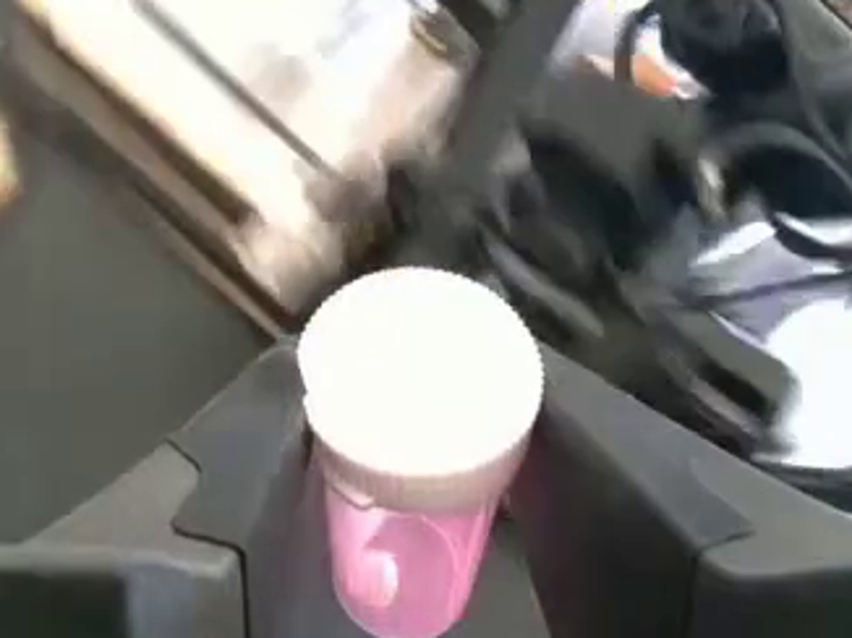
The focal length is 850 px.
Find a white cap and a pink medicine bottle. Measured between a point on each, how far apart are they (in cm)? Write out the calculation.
White cap: pixel (419, 377), depth ≈ 9.2 cm
Pink medicine bottle: pixel (406, 545), depth ≈ 9.4 cm
Offset across the image ≈ 1.9 cm
Depth offset = 9.4 − 9.2 = 0.2 cm
Distance = √(offset across the image² + depth offset²) = √(1.9² + 0.2²) = 1.9 cm
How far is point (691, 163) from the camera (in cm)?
28.7
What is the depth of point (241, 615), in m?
0.063
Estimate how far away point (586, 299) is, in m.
0.311
